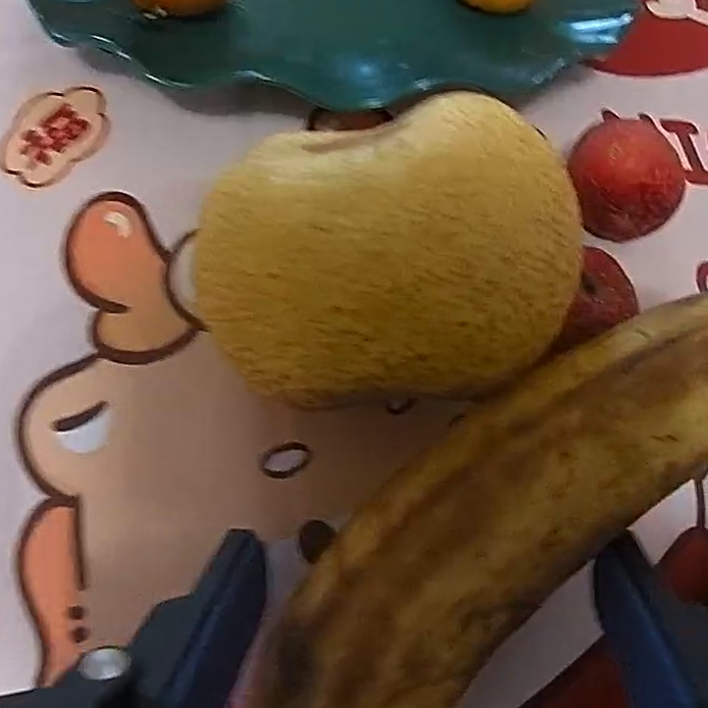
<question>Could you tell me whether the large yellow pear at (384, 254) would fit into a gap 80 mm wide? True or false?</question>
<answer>True.</answer>
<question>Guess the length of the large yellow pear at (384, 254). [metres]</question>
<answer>About 0.069 m.</answer>
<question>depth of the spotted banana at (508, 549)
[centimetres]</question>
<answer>The depth is 9.7 cm.</answer>
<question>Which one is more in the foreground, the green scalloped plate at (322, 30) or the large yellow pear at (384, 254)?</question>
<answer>The large yellow pear, I think.</answer>
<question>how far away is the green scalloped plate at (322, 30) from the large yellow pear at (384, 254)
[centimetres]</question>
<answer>Straight line: 13.2 cm.</answer>
